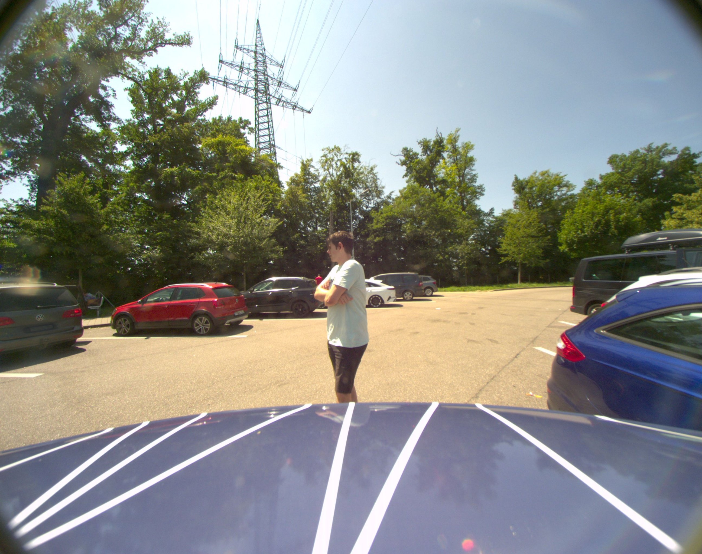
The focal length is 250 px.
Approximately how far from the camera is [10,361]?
18.1 ft

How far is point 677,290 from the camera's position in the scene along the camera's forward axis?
315cm

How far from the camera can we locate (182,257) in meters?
19.8

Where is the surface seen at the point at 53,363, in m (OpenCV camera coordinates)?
(-6.43, 1.81, 5.31)

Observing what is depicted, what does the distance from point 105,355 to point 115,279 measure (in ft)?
62.2

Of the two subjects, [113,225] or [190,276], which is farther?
[190,276]

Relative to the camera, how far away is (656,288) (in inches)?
133

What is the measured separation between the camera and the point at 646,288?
354 cm

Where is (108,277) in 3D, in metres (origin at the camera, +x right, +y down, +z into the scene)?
(-17.91, -0.13, 18.11)

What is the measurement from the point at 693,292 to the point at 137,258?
89.1ft

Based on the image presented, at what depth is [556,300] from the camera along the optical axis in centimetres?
1367

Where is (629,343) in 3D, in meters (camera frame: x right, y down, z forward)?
(1.65, 0.38, 1.46)

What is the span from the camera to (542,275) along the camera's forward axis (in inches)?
1422

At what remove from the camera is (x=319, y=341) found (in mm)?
2125

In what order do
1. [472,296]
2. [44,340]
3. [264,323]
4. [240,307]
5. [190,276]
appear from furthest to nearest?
[190,276]
[472,296]
[264,323]
[240,307]
[44,340]

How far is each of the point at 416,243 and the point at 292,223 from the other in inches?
569

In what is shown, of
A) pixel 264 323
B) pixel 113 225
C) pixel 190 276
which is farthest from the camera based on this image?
pixel 190 276

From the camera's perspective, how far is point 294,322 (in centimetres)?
920

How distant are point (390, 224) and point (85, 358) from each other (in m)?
25.2

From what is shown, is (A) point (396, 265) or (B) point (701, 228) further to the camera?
(A) point (396, 265)

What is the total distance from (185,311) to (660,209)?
241ft

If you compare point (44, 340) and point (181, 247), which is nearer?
point (44, 340)

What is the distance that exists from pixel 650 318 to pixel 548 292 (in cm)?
2174
